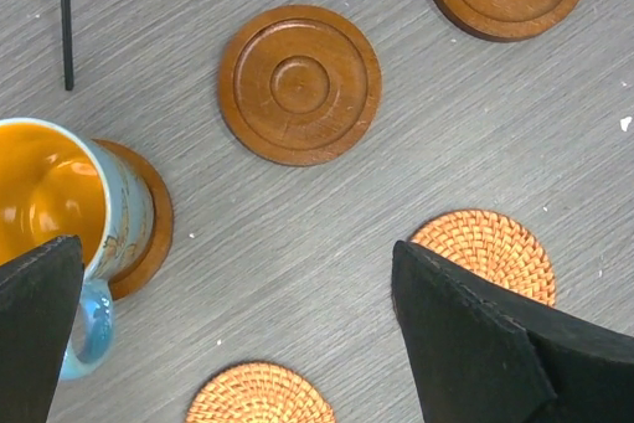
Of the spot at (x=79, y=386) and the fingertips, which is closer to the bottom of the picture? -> the spot at (x=79, y=386)
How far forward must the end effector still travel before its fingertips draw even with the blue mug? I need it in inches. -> 5.3
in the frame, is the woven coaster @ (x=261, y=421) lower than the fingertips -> yes
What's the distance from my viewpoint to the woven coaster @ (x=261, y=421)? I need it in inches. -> 13.7
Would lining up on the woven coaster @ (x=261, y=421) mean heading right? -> yes
